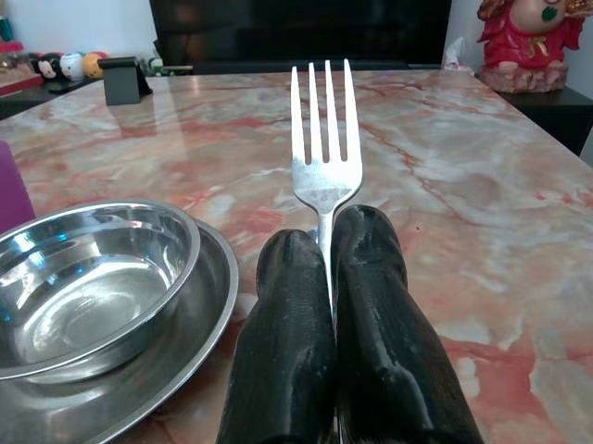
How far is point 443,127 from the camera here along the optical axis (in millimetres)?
507

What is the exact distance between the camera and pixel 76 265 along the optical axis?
251mm

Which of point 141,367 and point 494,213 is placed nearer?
point 141,367

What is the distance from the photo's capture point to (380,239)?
88mm

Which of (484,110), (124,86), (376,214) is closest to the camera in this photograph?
(376,214)

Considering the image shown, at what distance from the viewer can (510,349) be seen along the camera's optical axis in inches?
8.32

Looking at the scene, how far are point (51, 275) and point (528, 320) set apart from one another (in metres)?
0.304

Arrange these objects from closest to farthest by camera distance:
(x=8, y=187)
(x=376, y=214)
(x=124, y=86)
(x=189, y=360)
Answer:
(x=376, y=214)
(x=189, y=360)
(x=8, y=187)
(x=124, y=86)

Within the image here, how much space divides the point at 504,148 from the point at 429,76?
0.382 m

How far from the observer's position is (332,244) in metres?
0.098

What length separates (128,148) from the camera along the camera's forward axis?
0.492 metres

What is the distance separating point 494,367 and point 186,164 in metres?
0.366

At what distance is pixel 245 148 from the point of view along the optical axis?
47.2cm

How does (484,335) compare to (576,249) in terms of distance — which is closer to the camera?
(484,335)

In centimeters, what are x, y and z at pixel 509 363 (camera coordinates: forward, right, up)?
(20.4, 11.6, -7.6)

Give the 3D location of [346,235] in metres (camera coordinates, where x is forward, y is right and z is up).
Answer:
(0.092, 0.012, -0.003)

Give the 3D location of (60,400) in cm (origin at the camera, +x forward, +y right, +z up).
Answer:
(18.4, -11.6, -8.7)

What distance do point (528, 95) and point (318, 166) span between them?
1.292 m

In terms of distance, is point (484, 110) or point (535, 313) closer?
point (535, 313)

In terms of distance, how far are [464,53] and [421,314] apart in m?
1.487

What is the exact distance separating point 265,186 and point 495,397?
0.267m

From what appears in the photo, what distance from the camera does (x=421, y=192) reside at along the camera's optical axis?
36.1 cm

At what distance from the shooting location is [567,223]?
1.025 ft
